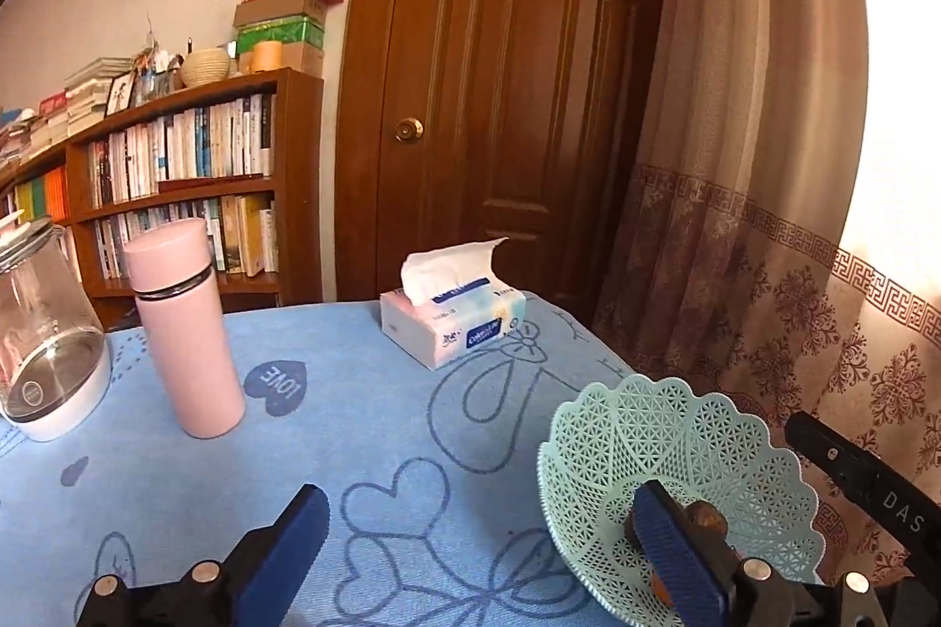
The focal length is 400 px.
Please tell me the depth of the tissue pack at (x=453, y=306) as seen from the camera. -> Around 37.7 centimeters.
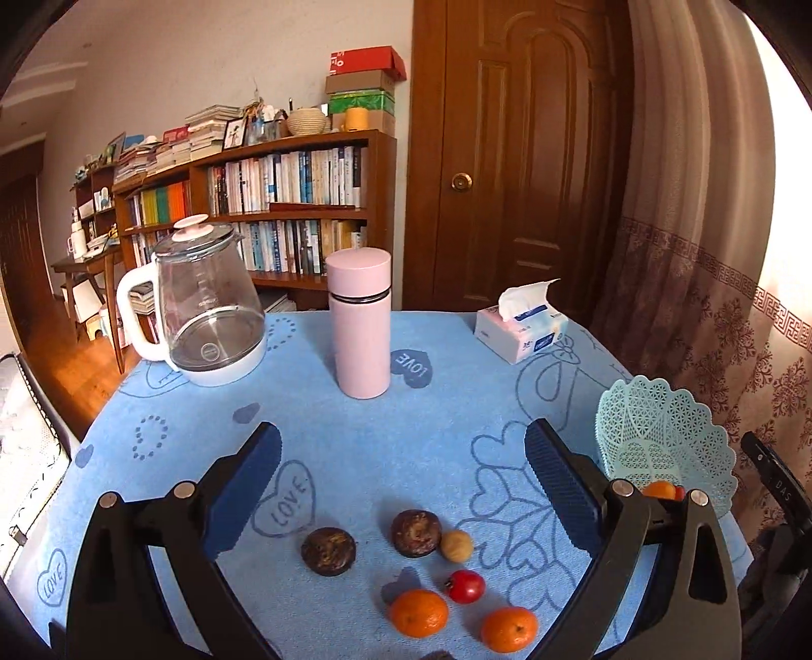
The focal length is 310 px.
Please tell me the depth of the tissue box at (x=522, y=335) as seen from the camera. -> Around 40.4 centimeters.
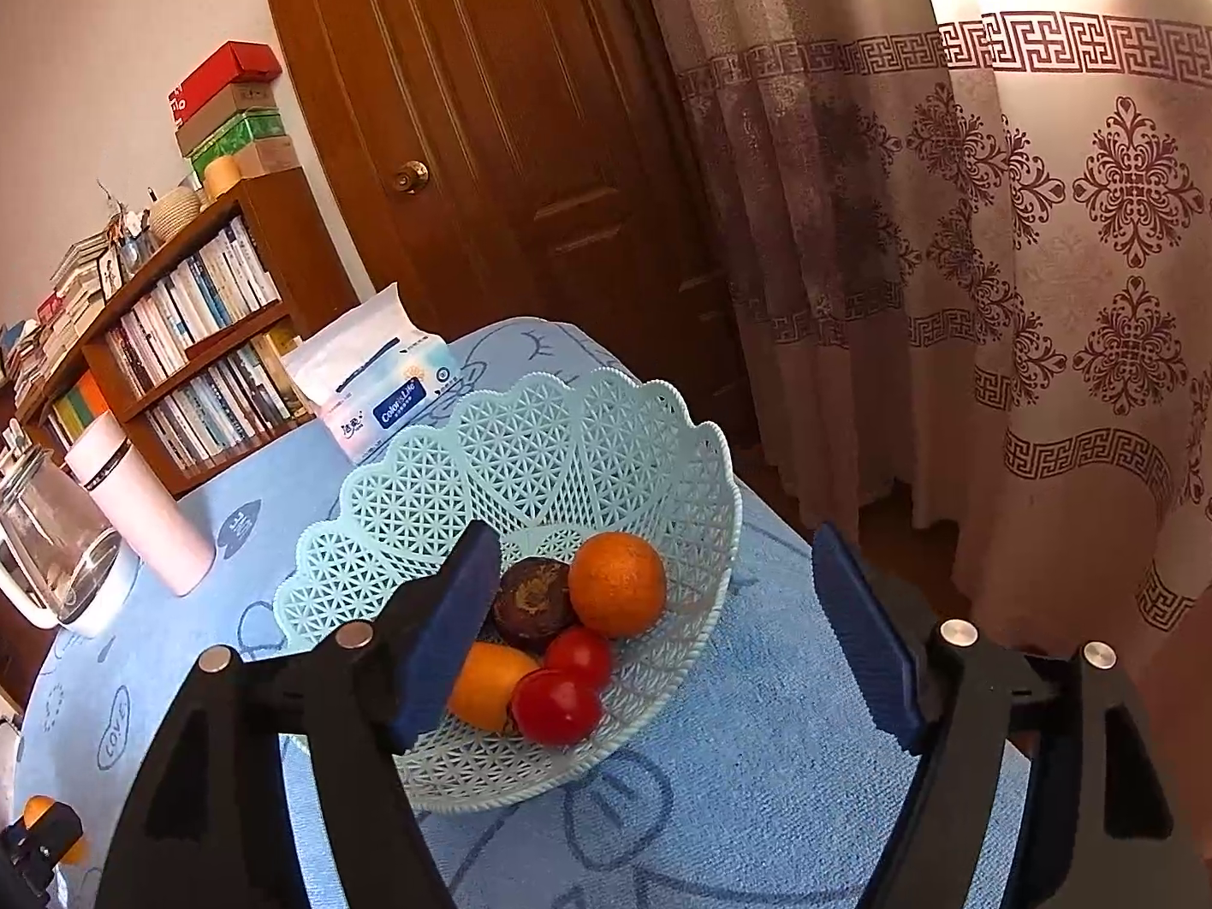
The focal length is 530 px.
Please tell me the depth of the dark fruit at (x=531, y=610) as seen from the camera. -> Around 18.9 centimeters.
